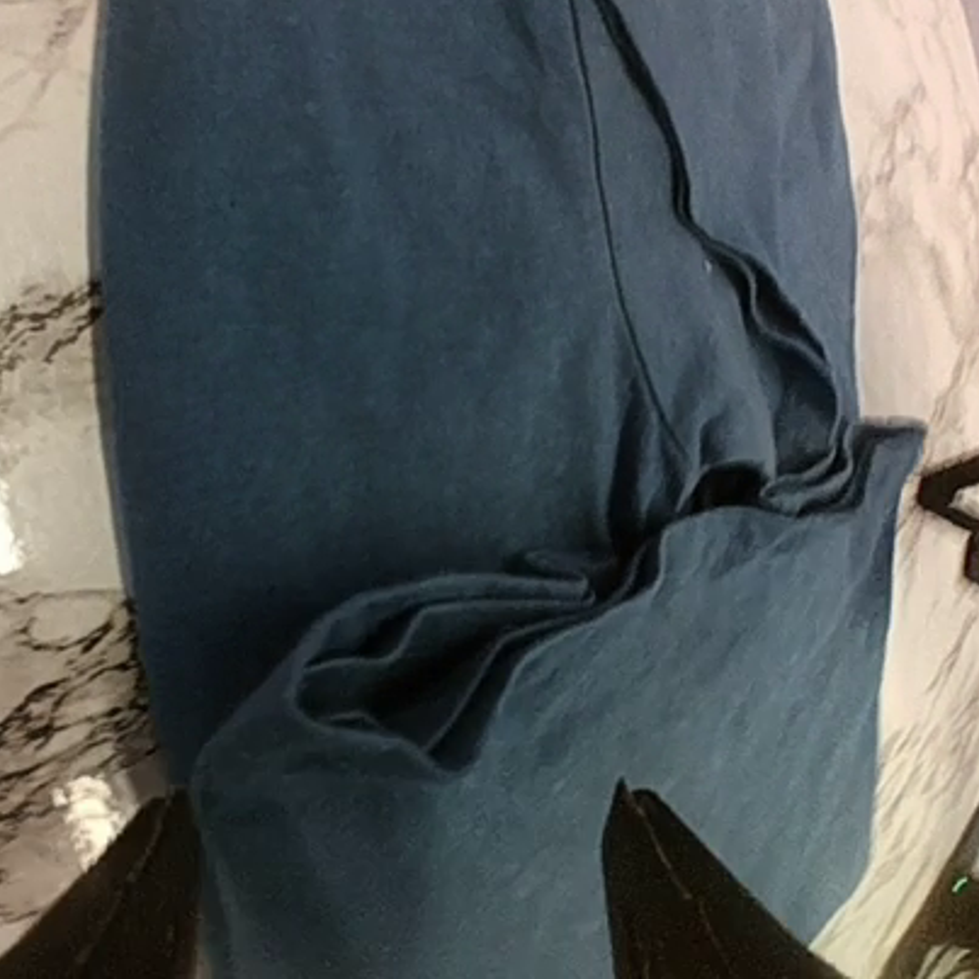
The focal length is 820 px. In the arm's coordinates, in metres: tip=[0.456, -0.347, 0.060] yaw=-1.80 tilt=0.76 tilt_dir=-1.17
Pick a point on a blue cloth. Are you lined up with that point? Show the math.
Blue cloth: pixel (506, 487)
Spot straight below the gripper: (242, 731)
Offset right in the picture: about 0.059 m
Offset up in the picture: about 0.037 m
Picture right, in the arm's axes = (cos(yaw), sin(yaw)) = (cos(-1.80), sin(-1.80)) = (-0.227, -0.974)
Picture up, in the arm's axes = (-sin(yaw), cos(yaw)) = (0.974, -0.227)
Move = offset right * picture right + offset up * picture up = 0.059 * (-0.227, -0.974) + 0.037 * (0.974, -0.227) = (0.023, -0.066) m
Target = tip + move = (0.456, -0.347) + (0.023, -0.066) = (0.479, -0.413) m
Distance to move = sqrt(0.023^2 + (-0.066)^2) = 0.070 m
Lined up (within 0.02 m)? 0.070 >= 0.02, so no
